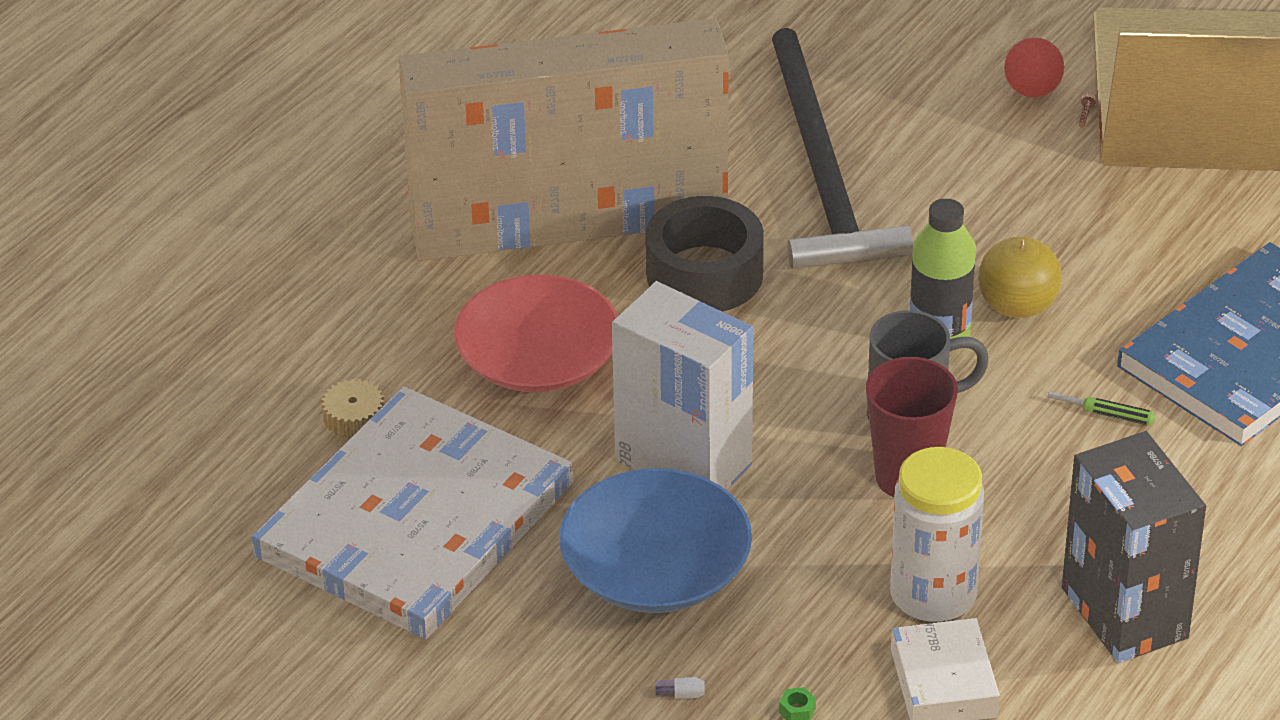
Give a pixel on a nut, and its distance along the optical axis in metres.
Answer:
[797, 698], 2.874 metres

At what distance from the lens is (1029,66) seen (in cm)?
339.9

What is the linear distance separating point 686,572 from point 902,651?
0.206 metres

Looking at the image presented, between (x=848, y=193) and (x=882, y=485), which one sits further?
(x=848, y=193)

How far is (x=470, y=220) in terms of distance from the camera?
10.677ft

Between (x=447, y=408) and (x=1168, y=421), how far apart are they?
0.620 m

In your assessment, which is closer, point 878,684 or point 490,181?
point 878,684

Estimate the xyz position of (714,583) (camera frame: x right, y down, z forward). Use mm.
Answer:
(61, 183, 2958)

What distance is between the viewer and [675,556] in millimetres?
2994

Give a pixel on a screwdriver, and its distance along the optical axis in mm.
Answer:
(1110, 408), 3106 mm

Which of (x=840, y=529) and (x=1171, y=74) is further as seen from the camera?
(x=1171, y=74)

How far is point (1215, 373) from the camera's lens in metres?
3.122

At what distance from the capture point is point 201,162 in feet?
11.103

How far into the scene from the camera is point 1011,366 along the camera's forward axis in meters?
3.164

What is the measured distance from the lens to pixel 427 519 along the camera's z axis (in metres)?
3.000

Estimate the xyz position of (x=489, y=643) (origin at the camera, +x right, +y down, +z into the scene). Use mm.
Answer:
(-122, 230, 2931)

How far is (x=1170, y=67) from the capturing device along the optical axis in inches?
126.54

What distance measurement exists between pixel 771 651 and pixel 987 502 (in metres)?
0.250

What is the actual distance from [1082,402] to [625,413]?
402mm
